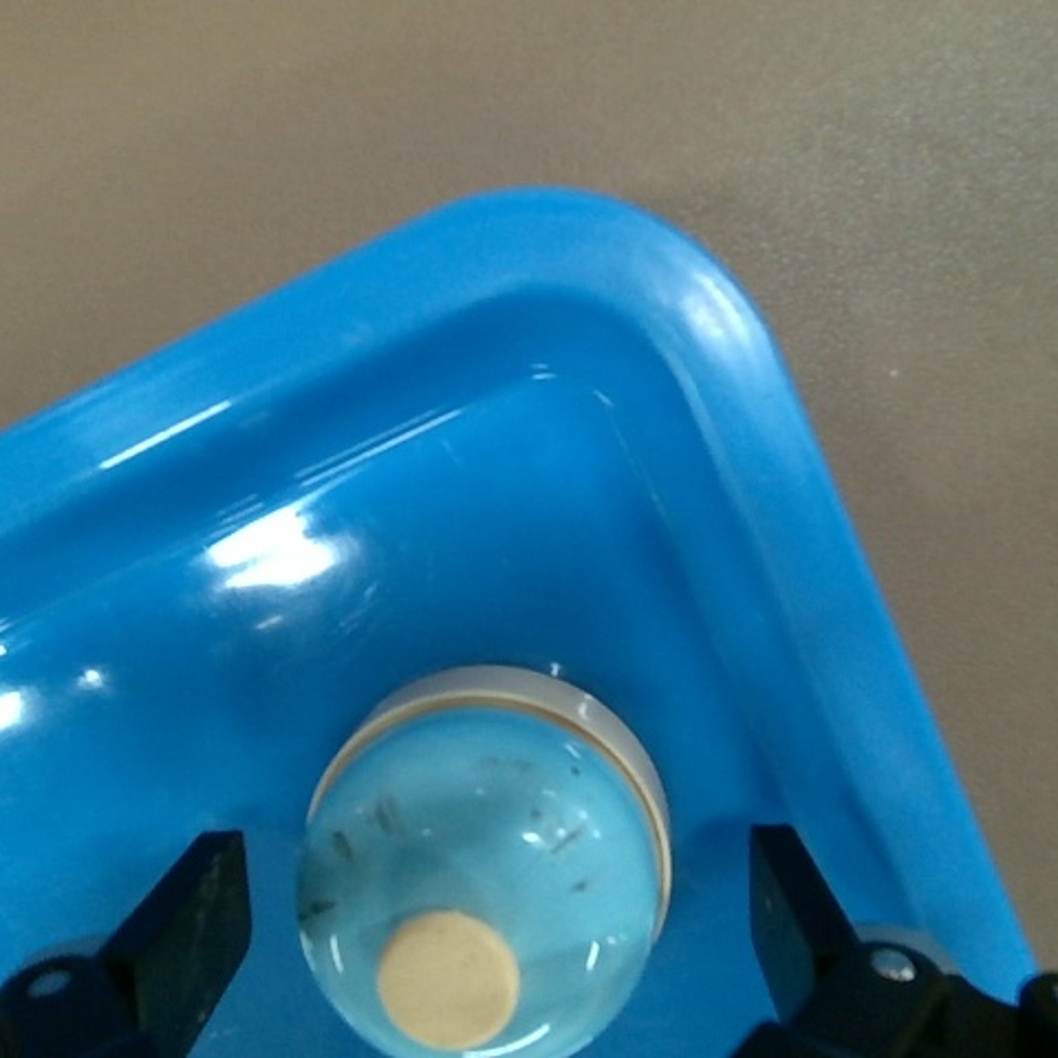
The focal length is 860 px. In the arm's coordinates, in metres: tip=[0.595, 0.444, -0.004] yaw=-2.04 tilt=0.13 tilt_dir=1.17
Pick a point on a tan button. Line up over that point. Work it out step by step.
Tan button: pixel (448, 981)
Where the gripper would land: (497, 842)
Offset right in the image: about 0.002 m
Offset up in the image: about 0.003 m
Image right, in the arm's axes = (cos(yaw), sin(yaw)) = (cos(-2.04), sin(-2.04)) = (-0.452, -0.892)
Image up, in the arm's axes = (-sin(yaw), cos(yaw)) = (0.892, -0.452)
Move = offset right * image right + offset up * image up = 0.002 * (-0.452, -0.892) + 0.003 * (0.892, -0.452) = (0.002, -0.003) m
Target = tip + move = (0.595, 0.444) + (0.002, -0.003) = (0.597, 0.441) m
Length of the move = sqrt(0.002^2 + (-0.003)^2) = 0.004 m
Lined up already (within 0.02 m)? 0.004 < 0.02, so yes
